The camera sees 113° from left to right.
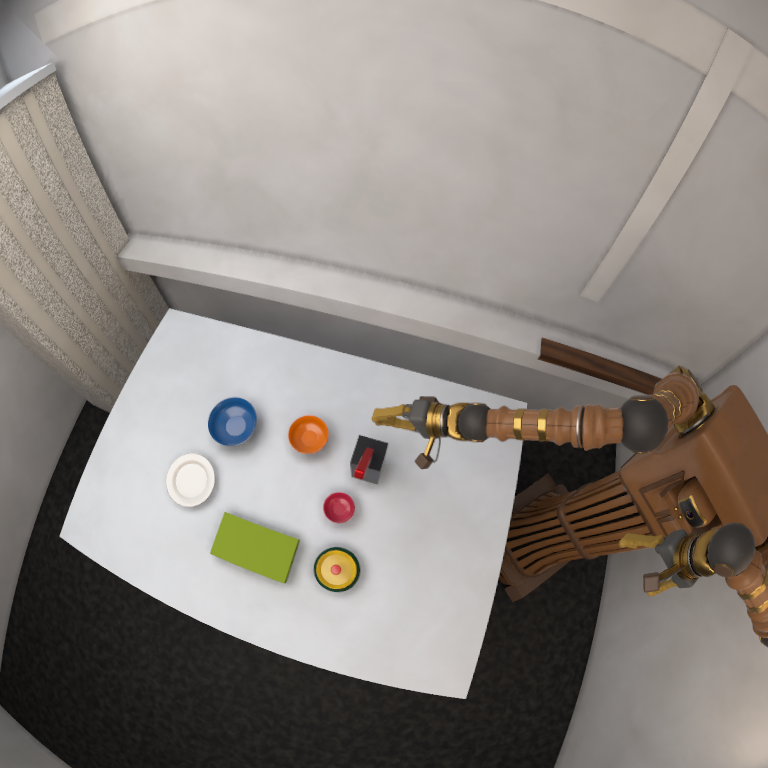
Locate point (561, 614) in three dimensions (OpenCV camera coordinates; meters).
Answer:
(0.951, 1.234, 1.673)

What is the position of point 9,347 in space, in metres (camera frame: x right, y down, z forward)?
(-1.964, -0.191, 1.353)

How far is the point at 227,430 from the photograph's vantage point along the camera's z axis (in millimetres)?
1286

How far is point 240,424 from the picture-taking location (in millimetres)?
1300

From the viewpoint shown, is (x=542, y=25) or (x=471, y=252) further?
(x=471, y=252)

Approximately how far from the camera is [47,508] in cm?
171.1

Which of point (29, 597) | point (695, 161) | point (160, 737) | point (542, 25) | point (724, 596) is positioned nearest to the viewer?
point (542, 25)

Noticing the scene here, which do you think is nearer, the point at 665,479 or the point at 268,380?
the point at 665,479

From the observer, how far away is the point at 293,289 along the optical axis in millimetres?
1467

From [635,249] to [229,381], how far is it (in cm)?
149.8

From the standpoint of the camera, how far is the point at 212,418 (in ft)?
4.155

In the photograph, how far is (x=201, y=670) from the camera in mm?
1443

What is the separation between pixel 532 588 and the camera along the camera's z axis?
5.351ft

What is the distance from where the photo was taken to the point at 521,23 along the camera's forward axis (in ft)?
1.889

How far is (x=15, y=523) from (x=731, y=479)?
10.363ft

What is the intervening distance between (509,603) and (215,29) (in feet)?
8.599

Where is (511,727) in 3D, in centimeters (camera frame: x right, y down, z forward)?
(66.2, 178.2, 137.6)

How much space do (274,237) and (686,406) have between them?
1.495 m

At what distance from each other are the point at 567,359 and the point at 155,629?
7.767ft

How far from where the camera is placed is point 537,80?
69.5 centimetres

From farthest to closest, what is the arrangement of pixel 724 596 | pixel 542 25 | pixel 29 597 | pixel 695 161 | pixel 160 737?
pixel 29 597
pixel 160 737
pixel 724 596
pixel 695 161
pixel 542 25

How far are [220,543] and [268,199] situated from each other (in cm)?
121.1

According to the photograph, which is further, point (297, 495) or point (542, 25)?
point (297, 495)
